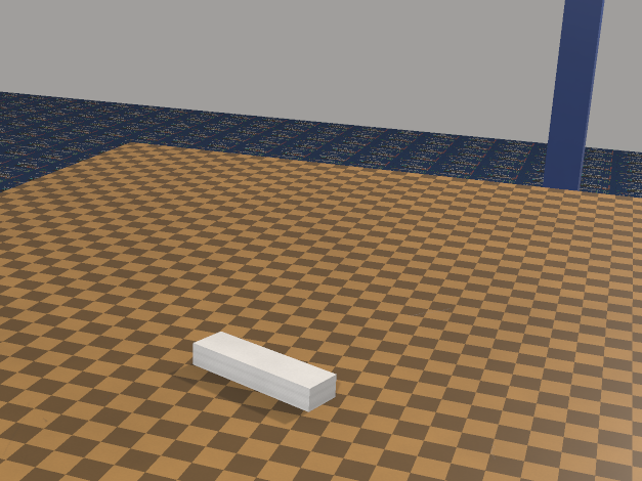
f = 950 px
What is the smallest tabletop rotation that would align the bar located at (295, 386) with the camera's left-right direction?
Approx. 37°

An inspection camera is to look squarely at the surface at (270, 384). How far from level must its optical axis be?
Approx. 0°

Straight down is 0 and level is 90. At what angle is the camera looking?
Approx. 72°

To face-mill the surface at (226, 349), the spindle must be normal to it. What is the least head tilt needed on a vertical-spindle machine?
Approx. 1°

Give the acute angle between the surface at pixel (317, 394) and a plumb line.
Approx. 0°

